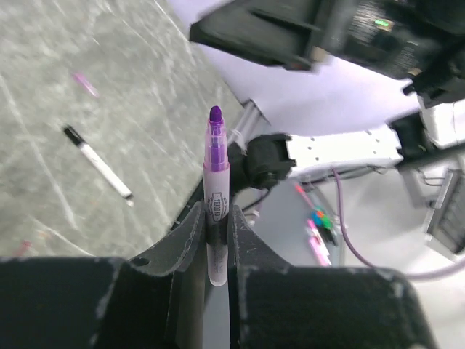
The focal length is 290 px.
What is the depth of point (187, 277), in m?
0.078
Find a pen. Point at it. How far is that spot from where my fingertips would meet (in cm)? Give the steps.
Where the fingertips would meet: at (220, 210), depth ~ 14.9 cm
Pen: at (215, 163), depth ~ 12.1 cm
Forward = object depth - fingertip depth = 12.1 - 14.9 = -2.8 cm
Right of the fingertips ~ -0.1 cm
Down from the fingertips ~ -2.3 cm
Straight-line distance = sqrt(forward**2 + right**2 + down**2) = sqrt((-2.8)**2 + (-0.1)**2 + (-2.3)**2) = 3.6 cm
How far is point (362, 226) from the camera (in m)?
1.049
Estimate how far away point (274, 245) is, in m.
0.638
